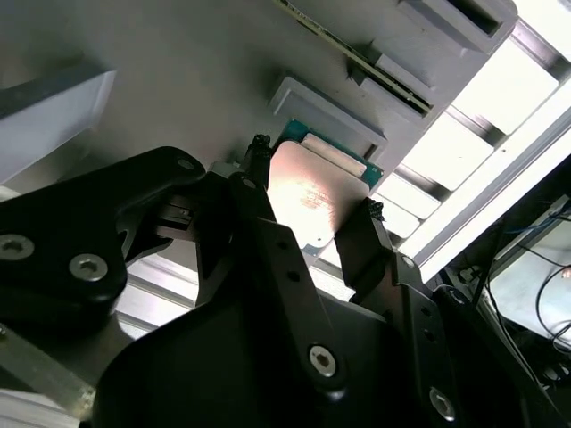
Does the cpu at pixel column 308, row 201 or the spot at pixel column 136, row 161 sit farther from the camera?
the cpu at pixel column 308, row 201
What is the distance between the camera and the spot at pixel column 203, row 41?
15.5 cm
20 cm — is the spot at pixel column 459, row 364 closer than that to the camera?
yes
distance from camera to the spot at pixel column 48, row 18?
15.1 cm
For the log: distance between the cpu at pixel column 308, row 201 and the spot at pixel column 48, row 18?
13.7 cm
